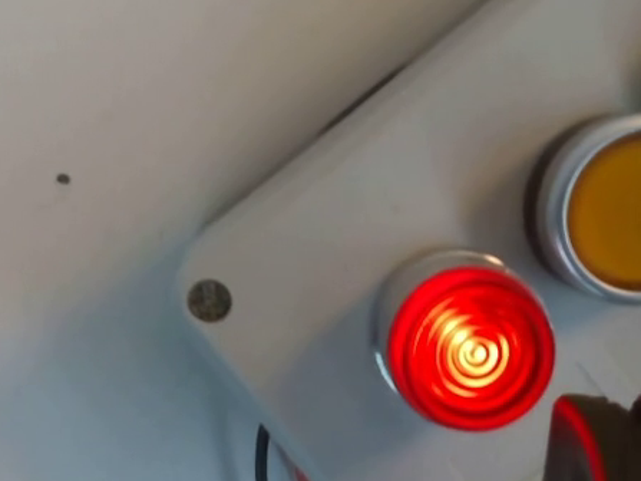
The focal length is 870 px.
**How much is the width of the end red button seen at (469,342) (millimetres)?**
25 millimetres

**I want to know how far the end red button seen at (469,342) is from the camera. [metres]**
0.129 metres

